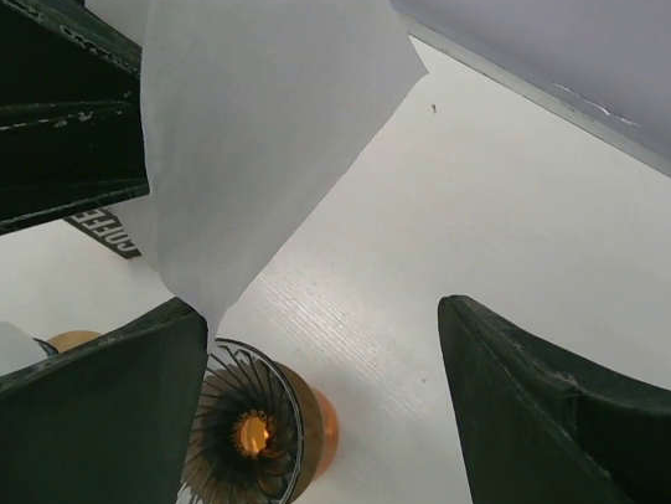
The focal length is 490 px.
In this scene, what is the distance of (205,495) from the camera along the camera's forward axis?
11.61 inches

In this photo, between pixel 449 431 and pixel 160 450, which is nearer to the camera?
pixel 160 450

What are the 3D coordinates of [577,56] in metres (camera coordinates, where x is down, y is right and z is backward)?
(-0.206, 0.255, -0.504)

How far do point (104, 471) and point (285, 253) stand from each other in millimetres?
437

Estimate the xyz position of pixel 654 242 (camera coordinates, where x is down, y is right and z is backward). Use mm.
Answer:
(-9, 310, -470)

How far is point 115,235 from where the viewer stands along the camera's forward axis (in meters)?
0.481

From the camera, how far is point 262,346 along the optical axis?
0.485 metres

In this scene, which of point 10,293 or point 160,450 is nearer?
point 160,450

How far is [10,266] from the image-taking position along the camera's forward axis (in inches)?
21.83

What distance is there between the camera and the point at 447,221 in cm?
50.6

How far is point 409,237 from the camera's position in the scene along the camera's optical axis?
0.505 meters

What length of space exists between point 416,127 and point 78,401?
0.521m

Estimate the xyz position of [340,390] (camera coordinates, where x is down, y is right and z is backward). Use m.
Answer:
(0.130, 0.005, -0.461)

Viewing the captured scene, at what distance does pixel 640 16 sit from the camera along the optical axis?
0.425m

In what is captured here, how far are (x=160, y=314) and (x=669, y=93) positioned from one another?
531 millimetres

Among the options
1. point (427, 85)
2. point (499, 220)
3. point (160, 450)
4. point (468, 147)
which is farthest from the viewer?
point (427, 85)

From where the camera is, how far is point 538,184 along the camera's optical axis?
507mm

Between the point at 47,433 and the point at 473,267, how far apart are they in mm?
456

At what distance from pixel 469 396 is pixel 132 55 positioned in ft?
0.365

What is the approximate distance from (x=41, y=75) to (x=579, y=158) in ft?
1.718

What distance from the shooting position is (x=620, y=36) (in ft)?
1.485

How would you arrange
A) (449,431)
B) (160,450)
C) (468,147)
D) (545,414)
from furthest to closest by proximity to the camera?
1. (468,147)
2. (449,431)
3. (160,450)
4. (545,414)

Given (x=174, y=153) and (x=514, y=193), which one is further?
(x=514, y=193)
